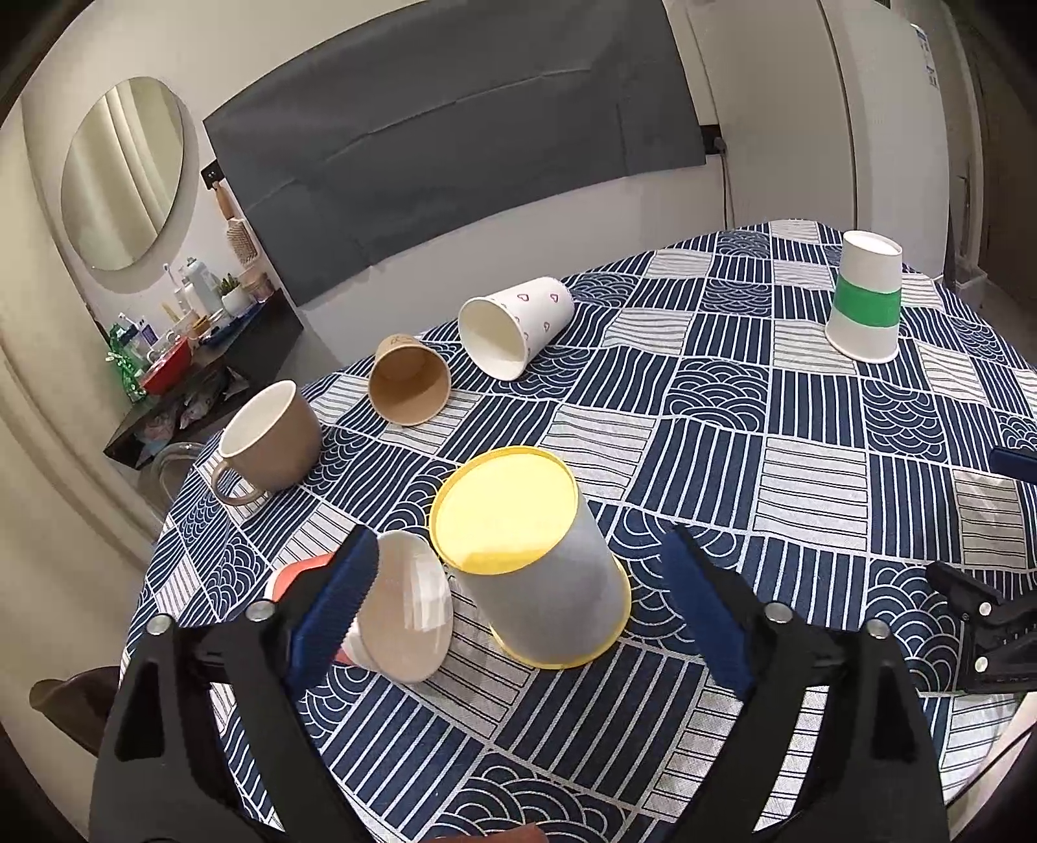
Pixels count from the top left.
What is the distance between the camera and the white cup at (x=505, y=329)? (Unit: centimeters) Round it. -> 32cm
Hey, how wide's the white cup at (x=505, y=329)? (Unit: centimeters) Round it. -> 6cm
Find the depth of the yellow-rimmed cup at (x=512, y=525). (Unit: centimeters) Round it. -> 13cm
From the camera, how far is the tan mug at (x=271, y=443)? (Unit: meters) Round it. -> 0.29m
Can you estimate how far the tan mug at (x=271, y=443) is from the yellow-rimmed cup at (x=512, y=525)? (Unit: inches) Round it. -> 10in
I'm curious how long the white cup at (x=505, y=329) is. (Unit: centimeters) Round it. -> 10cm
